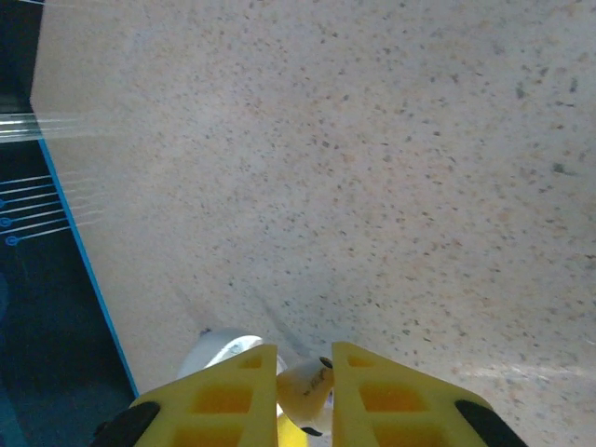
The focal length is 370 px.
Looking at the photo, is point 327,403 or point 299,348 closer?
point 327,403

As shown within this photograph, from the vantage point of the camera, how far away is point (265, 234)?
0.267 m

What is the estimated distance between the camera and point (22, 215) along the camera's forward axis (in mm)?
689

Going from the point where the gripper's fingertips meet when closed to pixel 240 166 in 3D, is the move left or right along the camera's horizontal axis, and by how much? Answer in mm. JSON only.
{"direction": "left", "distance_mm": 44}

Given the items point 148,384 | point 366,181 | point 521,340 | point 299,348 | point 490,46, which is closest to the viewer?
point 490,46

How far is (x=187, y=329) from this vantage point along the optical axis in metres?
0.416

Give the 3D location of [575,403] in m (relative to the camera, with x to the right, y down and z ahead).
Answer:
(0.114, 0.073, 0.149)

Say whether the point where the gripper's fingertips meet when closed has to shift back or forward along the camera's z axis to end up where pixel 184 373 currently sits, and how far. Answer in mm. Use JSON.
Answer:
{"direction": "forward", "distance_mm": 50}

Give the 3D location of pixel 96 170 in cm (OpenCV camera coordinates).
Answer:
(-28.1, -7.8, 50.2)

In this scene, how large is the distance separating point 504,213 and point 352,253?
8.6 cm

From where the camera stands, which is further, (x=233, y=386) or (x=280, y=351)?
(x=280, y=351)

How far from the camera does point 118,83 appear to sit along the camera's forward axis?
1.238ft

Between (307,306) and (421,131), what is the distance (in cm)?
14.2

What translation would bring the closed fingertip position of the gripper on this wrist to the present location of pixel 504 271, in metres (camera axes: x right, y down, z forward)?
(0.087, -0.016, 0.063)

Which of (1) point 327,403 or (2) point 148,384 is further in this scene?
(2) point 148,384

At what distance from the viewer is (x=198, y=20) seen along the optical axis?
0.257 meters

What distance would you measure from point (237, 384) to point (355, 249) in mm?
149

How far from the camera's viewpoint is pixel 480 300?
0.545 ft

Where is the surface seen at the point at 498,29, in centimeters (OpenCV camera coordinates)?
(7.4, -7.4, 13.5)

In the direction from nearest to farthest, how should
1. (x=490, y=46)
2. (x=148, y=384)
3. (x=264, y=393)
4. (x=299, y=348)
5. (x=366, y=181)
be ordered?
(x=264, y=393), (x=490, y=46), (x=366, y=181), (x=299, y=348), (x=148, y=384)

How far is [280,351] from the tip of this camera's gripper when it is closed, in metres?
0.212

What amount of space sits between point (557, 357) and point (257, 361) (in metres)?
0.137

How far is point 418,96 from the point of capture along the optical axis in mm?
163

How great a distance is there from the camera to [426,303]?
7.35 inches

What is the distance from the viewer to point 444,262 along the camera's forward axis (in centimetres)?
17.4

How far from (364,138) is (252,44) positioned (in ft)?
0.330

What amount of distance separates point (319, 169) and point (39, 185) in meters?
0.733
